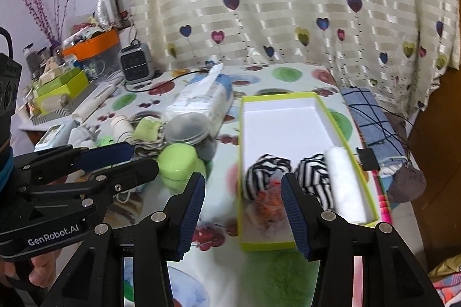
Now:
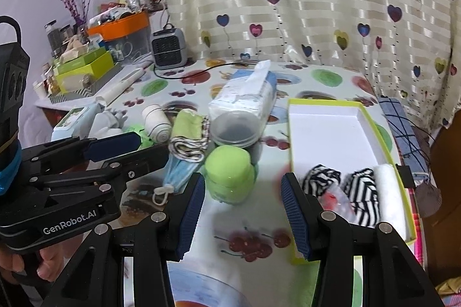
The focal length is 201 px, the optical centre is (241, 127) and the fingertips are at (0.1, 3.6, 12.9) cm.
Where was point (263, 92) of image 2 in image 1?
[214, 93]
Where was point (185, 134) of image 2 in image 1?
[142, 137]
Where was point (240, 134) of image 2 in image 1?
[191, 133]
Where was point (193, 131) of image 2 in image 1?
[150, 134]
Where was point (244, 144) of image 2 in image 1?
[193, 141]
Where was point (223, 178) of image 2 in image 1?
[172, 173]
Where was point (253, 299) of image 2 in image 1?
[209, 286]
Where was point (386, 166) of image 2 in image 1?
[335, 148]
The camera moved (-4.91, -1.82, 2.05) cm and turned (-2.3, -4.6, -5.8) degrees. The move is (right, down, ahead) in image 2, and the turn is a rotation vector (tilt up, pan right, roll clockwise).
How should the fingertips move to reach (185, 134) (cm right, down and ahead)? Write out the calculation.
Same point in image 1: (142, 137)
Lens distortion: too large to triangulate
Depth: about 26.0 cm
Right of the camera: about -7.4 cm
Down from the camera: about 0.9 cm
From the fingertips = (right, down, depth) - fingertips = (-7.4, 0.9, 26.0) - (0.1, 3.6, 12.9) = (-7.5, -2.7, 13.1) cm
Between the fingers? no
